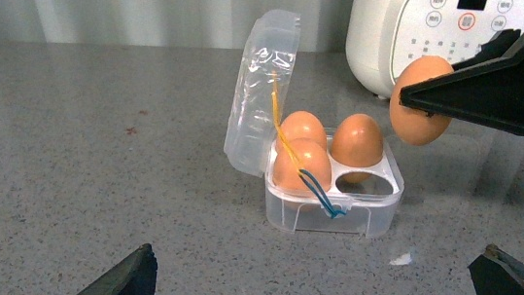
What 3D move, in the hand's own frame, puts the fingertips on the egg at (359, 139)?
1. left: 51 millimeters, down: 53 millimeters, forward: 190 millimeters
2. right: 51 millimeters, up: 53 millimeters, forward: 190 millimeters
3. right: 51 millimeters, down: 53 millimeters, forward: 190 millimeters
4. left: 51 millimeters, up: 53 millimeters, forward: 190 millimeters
3
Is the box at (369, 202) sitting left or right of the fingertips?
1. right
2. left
1
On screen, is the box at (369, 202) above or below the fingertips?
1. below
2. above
2
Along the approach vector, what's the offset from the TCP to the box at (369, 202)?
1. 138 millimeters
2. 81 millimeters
1
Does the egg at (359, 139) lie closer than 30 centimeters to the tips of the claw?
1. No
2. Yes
2
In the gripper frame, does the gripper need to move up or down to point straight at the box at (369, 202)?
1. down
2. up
1
